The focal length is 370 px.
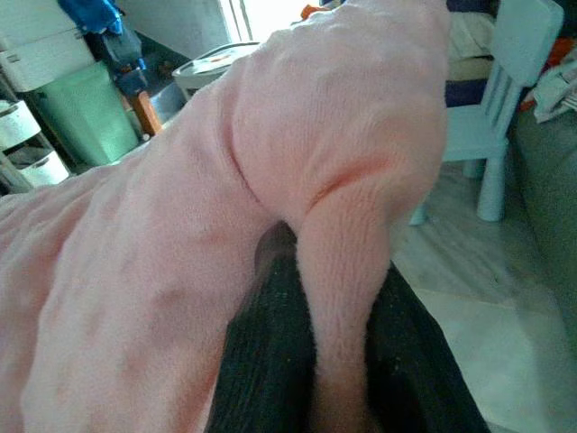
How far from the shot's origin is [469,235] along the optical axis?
3.624ft

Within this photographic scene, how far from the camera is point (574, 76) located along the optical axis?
0.800 meters

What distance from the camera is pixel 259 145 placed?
9.9 cm

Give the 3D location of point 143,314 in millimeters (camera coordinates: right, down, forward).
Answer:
(-38, 25, 94)

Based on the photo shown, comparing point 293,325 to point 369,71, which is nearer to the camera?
point 293,325

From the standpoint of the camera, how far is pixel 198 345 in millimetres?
86

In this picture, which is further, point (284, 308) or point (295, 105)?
point (295, 105)

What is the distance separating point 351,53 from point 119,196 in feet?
0.308

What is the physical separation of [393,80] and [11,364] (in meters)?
0.150

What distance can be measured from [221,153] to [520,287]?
1059mm

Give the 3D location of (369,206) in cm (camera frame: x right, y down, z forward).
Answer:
(1.5, -0.2, 6.7)

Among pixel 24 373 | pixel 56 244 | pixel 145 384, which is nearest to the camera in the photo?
pixel 145 384

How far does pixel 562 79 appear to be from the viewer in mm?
819

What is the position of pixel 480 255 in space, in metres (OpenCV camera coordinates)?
(0.547, 0.110, 1.039)

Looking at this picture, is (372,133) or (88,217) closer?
(372,133)

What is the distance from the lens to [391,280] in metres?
0.065

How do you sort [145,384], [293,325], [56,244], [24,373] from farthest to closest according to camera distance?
[56,244] > [24,373] > [145,384] > [293,325]

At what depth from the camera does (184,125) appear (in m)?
0.126

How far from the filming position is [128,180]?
0.135 meters

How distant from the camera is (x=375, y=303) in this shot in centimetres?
6.2

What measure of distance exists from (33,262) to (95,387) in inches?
3.27

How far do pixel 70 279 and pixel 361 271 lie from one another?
4.28 inches

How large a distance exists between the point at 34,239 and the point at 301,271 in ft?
0.471
